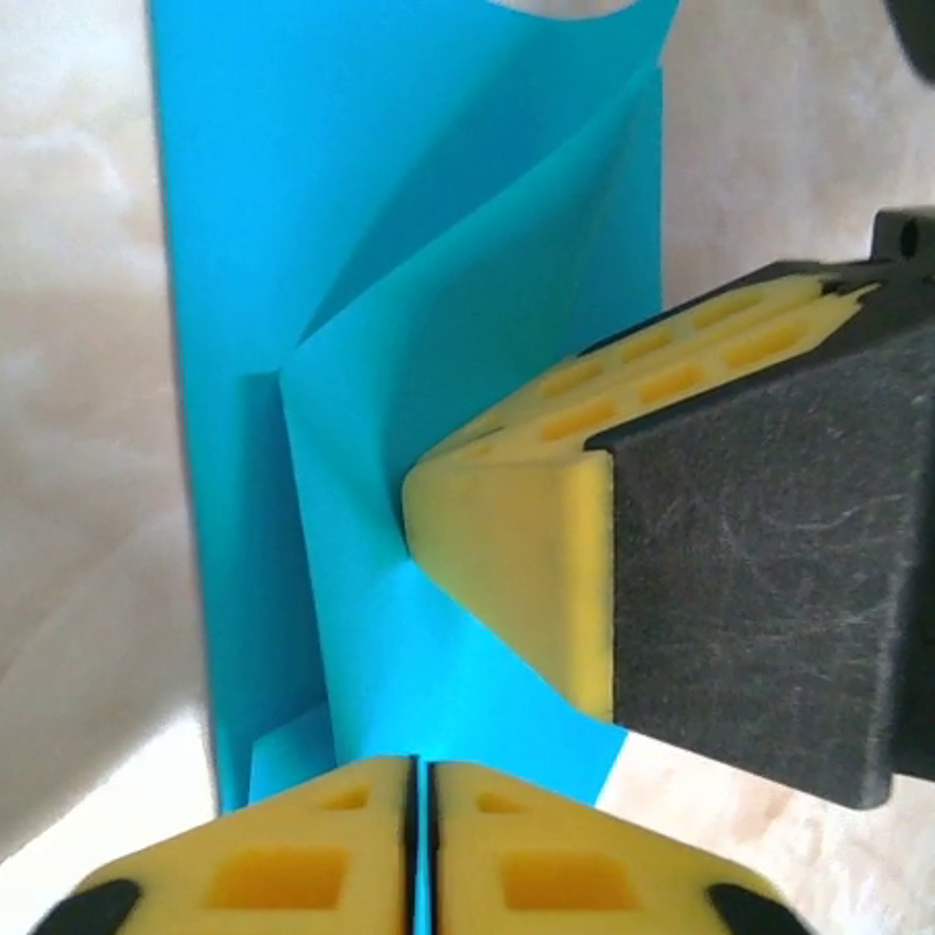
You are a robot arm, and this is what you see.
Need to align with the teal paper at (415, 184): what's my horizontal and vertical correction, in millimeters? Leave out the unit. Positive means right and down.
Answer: (-2, -62)
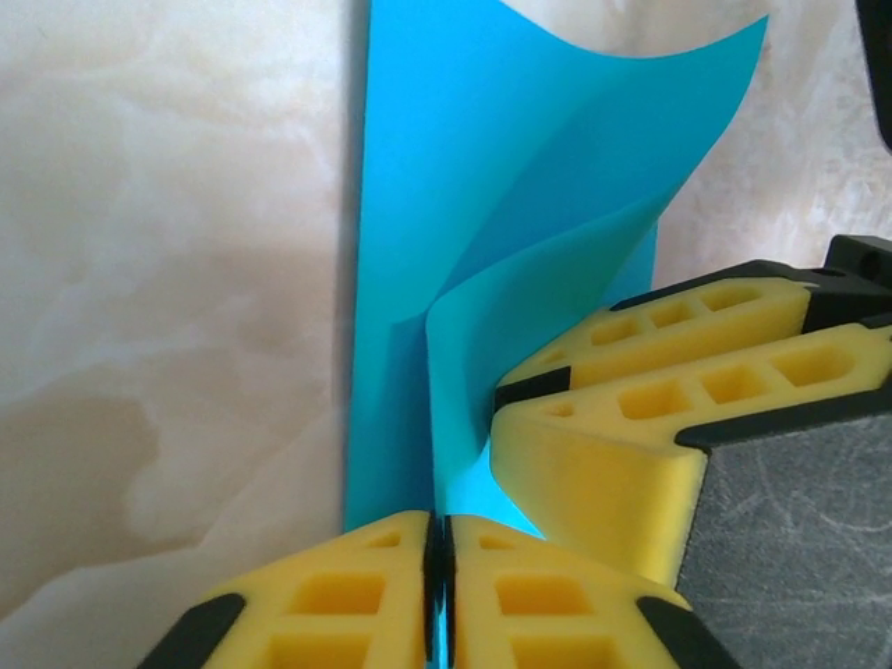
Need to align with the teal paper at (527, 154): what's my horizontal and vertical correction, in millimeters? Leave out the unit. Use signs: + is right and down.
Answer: (+17, -57)
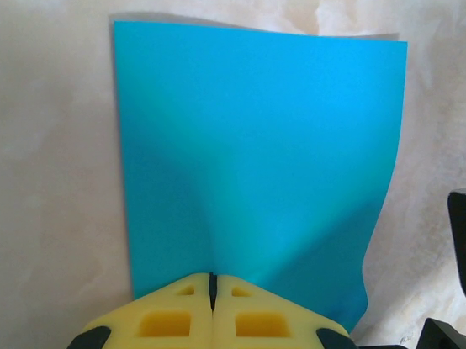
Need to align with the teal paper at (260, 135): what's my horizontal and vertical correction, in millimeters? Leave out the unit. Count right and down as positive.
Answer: (+13, -41)
